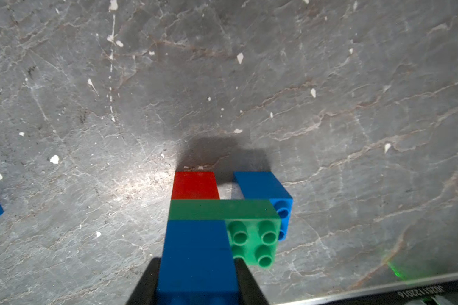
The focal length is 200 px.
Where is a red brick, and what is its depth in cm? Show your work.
Location: (194, 186)
Edge pixels: (173, 185), (216, 185)
Size in pixels = 216 − 173 = 43 px
Actual size ≈ 3.0 cm
Distance = focal length × actual size ÷ size in pixels = 200 × 3.0 ÷ 43 = 14.0 cm
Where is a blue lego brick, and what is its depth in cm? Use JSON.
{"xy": [196, 253], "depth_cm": 8.4}
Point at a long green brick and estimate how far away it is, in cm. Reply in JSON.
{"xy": [220, 209], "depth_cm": 10.8}
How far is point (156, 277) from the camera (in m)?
0.08
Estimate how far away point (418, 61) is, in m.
0.14
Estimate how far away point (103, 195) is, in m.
0.16
